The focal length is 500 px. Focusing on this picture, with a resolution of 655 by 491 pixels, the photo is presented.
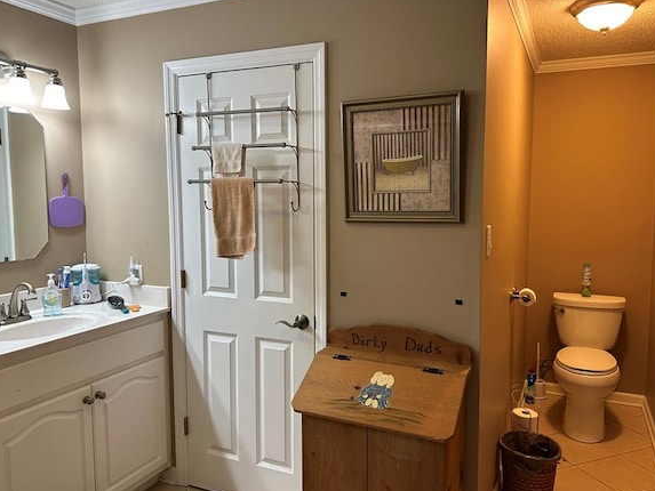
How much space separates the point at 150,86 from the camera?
2.46m

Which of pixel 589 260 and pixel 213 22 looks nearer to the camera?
pixel 213 22

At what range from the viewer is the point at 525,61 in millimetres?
2904

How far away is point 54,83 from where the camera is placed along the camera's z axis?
238 centimetres

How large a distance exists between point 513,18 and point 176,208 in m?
1.85

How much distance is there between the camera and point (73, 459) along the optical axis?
6.78 feet

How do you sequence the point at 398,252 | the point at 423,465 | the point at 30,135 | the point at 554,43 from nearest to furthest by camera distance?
the point at 423,465 < the point at 398,252 < the point at 30,135 < the point at 554,43

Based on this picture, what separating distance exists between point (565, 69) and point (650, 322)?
180 cm

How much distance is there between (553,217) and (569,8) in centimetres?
150

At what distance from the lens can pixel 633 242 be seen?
331cm

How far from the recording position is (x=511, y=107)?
2.42 meters

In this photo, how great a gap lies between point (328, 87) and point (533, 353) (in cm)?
264

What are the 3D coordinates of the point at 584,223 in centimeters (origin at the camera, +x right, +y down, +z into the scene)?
(179, -15, 342)

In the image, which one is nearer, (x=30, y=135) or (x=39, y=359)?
(x=39, y=359)

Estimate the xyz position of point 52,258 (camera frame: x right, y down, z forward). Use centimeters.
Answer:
(-139, 7, 256)

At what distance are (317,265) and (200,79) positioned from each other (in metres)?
1.03

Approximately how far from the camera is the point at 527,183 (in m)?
3.35

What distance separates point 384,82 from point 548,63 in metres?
2.00

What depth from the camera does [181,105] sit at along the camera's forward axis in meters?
2.38

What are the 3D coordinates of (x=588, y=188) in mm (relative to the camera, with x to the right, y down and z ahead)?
(1794, -389, 3384)

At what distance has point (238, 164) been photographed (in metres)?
2.12

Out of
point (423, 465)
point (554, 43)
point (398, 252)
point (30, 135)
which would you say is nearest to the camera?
point (423, 465)

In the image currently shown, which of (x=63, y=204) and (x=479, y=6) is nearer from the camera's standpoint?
(x=479, y=6)
